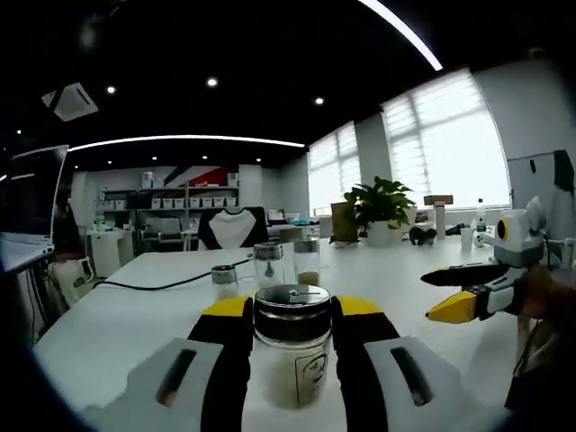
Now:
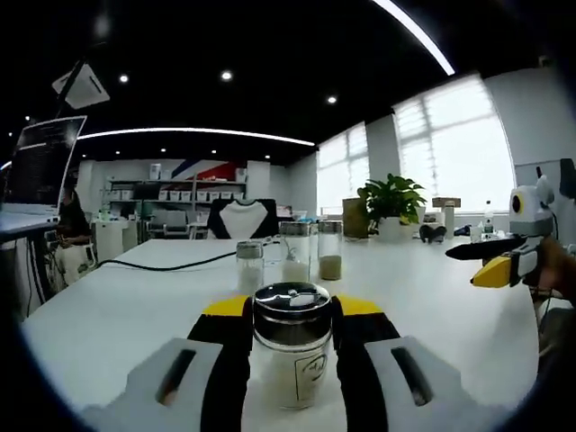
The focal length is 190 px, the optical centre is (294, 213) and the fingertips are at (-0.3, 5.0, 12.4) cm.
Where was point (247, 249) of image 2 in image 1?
[220, 276]
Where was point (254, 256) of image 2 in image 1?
[228, 281]
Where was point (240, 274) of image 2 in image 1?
[218, 297]
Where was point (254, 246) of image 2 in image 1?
[226, 273]
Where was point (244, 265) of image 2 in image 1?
[221, 289]
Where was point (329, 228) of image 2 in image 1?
[305, 247]
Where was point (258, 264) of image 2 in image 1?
[234, 287]
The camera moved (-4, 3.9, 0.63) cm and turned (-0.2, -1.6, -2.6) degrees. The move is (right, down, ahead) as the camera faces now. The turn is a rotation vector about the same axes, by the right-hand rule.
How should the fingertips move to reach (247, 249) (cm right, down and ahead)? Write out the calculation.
Same point in image 1: (220, 276)
Lens distortion: too large to triangulate
Depth by eye ~ 28.2 cm
Right of the camera ~ -7.2 cm
Down from the camera ~ 5.5 cm
From the fingertips = (right, down, depth) - fingertips = (-7.2, 5.5, 28.2) - (-0.3, 5.0, 12.4) = (-6.9, 0.5, 15.8) cm
Between the fingers? no
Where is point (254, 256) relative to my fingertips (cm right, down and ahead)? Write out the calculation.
Same point in image 1: (228, 281)
Lens distortion: too large to triangulate
Depth by eye ~ 28.3 cm
Right of the camera ~ -6.1 cm
Down from the camera ~ 6.5 cm
From the fingertips = (right, down, depth) - fingertips = (-6.1, 6.5, 28.3) - (-0.3, 5.0, 12.4) = (-5.8, 1.5, 15.9) cm
Between the fingers? no
